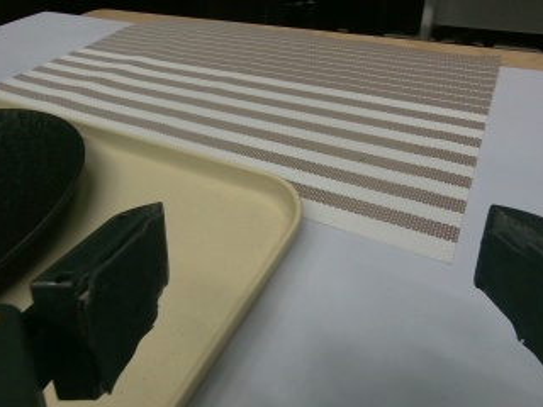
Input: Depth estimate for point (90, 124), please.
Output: ~27.9 centimeters
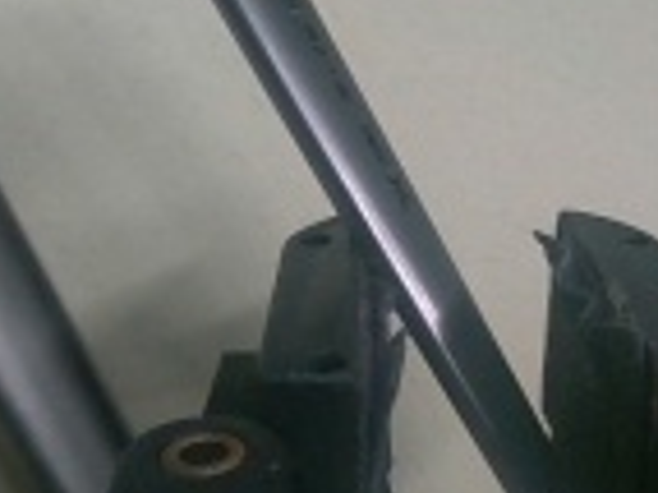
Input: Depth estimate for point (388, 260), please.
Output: ~8.2 centimeters
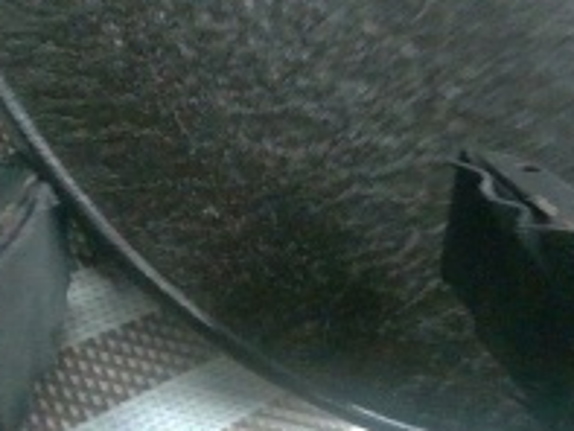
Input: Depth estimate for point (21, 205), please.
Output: ~7.5 centimeters
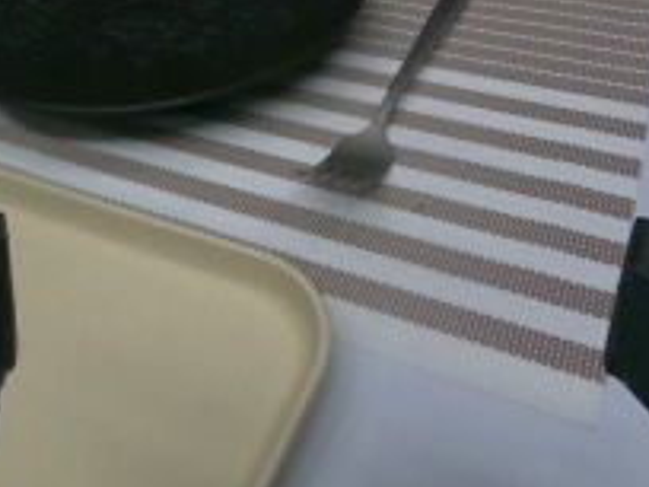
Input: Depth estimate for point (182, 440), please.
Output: ~18.7 centimeters
